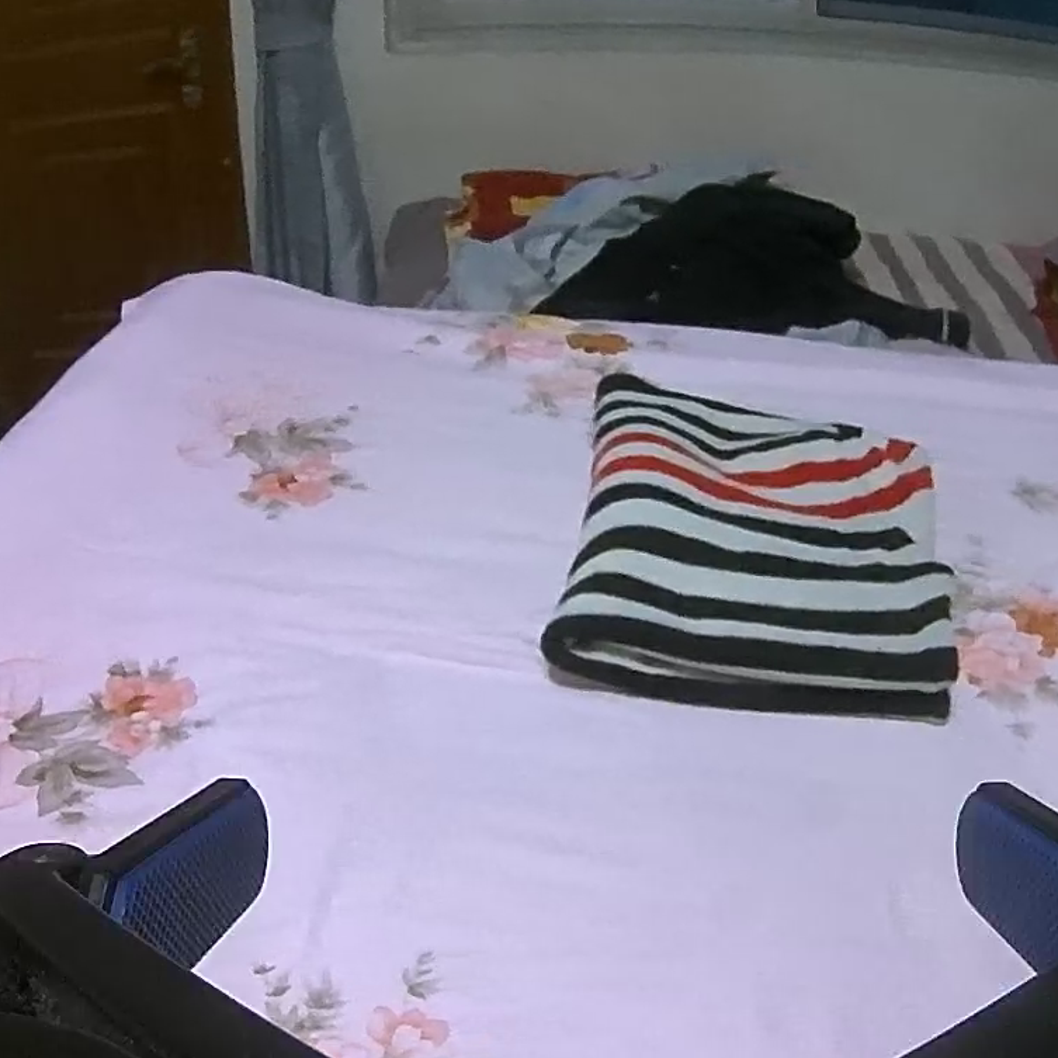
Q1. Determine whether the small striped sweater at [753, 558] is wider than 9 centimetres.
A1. Yes.

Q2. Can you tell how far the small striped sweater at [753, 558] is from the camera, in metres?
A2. 0.564 metres.

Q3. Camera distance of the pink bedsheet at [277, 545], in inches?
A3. 24.6 inches.

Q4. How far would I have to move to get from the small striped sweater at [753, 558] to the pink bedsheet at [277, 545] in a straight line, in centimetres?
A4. 29.0 centimetres.

